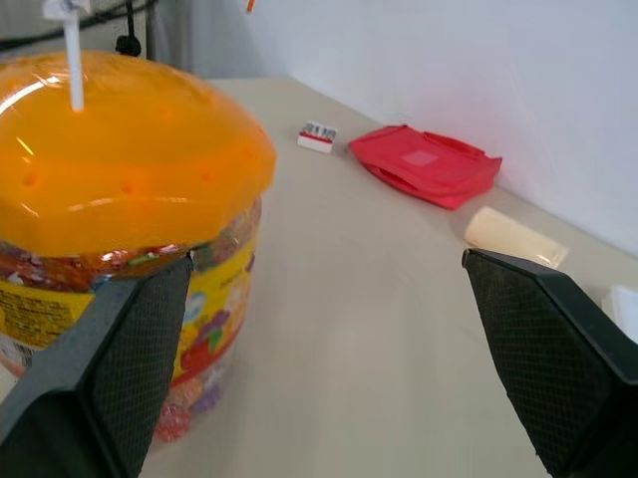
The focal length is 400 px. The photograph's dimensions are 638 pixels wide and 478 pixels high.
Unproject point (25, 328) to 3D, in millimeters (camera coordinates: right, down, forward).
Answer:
(-110, 35, 150)

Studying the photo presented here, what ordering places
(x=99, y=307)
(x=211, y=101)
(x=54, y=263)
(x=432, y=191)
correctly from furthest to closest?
(x=432, y=191) > (x=211, y=101) > (x=54, y=263) > (x=99, y=307)

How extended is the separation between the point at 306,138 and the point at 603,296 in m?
0.479

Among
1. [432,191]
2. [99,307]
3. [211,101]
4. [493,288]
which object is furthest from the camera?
[432,191]

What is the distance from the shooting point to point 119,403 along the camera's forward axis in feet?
0.203

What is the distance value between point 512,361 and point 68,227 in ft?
0.402

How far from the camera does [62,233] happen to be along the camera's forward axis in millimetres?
116

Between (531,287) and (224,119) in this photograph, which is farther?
(224,119)

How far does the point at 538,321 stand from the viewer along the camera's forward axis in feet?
0.233

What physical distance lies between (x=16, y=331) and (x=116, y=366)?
0.412ft

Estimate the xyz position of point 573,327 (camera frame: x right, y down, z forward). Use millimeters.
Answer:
(43, 15, 63)

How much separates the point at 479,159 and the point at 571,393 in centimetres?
70.2

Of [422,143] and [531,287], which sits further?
[422,143]

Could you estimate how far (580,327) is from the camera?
0.206 feet

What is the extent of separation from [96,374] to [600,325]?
8.0 centimetres

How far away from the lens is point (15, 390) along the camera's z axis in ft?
0.178

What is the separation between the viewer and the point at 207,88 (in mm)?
180

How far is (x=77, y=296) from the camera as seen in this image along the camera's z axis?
137mm

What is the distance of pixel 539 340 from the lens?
71 millimetres

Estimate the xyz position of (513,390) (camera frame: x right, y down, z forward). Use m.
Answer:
(0.042, 0.031, 0.079)

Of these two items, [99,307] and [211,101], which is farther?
[211,101]

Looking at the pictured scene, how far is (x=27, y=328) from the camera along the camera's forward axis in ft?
0.491

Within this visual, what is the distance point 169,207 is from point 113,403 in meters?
0.081
